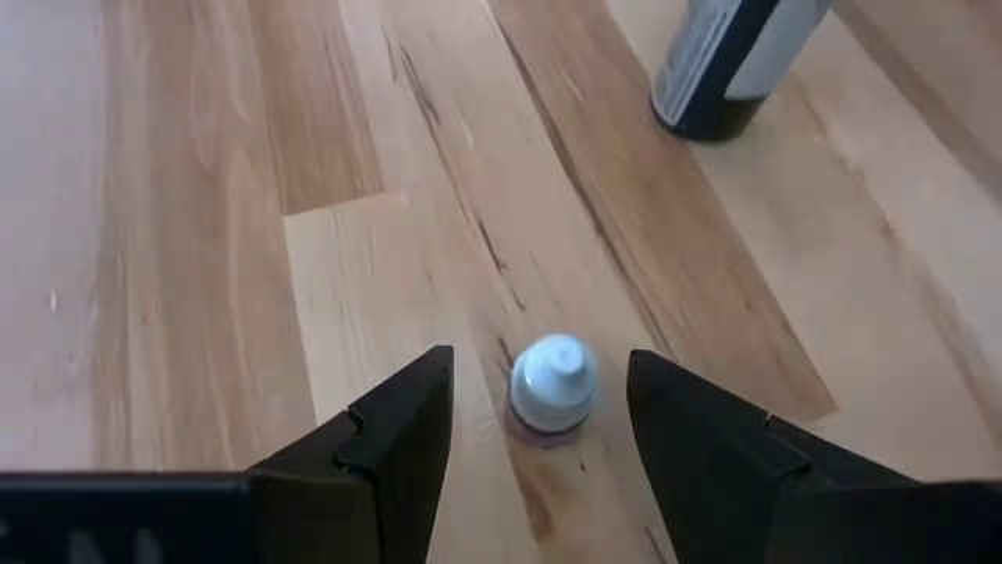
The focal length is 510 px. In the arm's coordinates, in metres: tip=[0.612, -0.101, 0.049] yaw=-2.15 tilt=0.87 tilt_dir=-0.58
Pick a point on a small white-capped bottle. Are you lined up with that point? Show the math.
Small white-capped bottle: pixel (551, 386)
Going straight down, the gripper lands at: (551, 375)
Gap right in the image ≈ -0.002 m
Gap up in the image ≈ -0.010 m
Image right, in the arm's axes = (cos(yaw), sin(yaw)) = (cos(-2.15), sin(-2.15)) = (-0.547, -0.837)
Image up, in the arm's axes = (-sin(yaw), cos(yaw)) = (0.837, -0.547)
Move = gap right × image right + gap up × image up = -0.002 × (-0.547, -0.837) + (-0.010) × (0.837, -0.547) = (-0.007, 0.007) m
New position = tip + move = (0.612, -0.101) + (-0.007, 0.007) = (0.605, -0.094) m
Distance to move = √((-0.007)² + 0.007²) = 0.010 m
Lined up (within 0.02 m)? 0.010 < 0.02, so yes
